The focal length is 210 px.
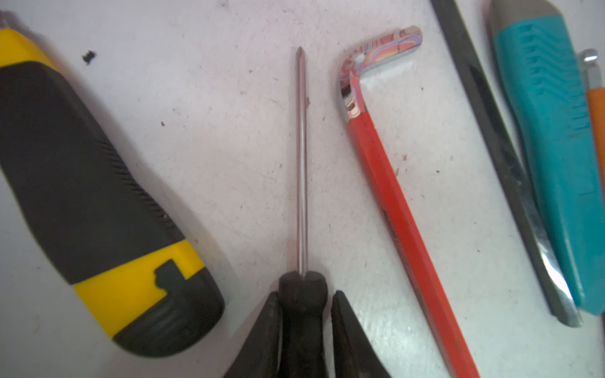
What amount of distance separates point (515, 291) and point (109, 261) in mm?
184

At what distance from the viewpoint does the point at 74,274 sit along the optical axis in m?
0.08

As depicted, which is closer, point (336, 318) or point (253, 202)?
point (336, 318)

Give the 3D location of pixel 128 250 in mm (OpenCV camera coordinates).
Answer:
(-65, 22, 77)

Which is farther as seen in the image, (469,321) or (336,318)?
(469,321)

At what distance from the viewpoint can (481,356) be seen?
0.344 feet

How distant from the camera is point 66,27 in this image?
9.8 cm

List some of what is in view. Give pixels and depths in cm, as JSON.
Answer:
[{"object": "red hex key", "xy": [393, 202], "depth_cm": 9.7}, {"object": "thin screwdriver", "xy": [301, 164], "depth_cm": 10.1}]

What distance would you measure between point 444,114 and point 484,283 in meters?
0.08

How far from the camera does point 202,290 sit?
8.2 cm

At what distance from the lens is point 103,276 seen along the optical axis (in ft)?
0.25

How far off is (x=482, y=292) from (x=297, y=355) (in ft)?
0.32

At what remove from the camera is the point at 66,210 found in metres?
0.08

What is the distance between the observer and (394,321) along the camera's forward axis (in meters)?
0.10

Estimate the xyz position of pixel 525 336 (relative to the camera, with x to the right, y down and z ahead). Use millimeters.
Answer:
(113, 72, 108)

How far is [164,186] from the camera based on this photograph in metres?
0.10
